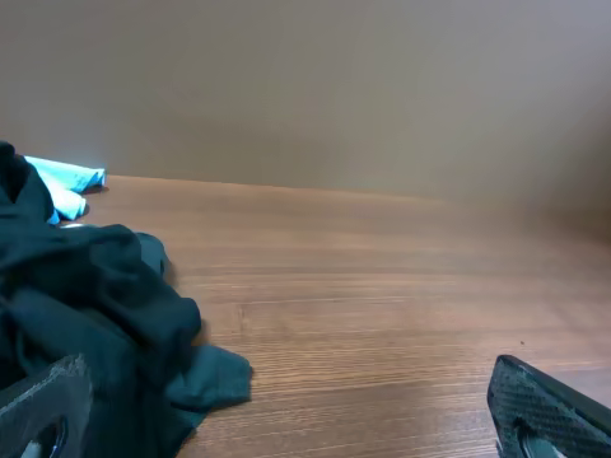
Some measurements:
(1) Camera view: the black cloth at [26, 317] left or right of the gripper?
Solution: left
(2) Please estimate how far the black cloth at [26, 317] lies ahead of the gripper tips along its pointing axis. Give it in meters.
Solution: 0.088 meters
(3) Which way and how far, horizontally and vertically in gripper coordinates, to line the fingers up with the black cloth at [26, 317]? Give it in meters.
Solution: 0.129 meters left, 0.053 meters down
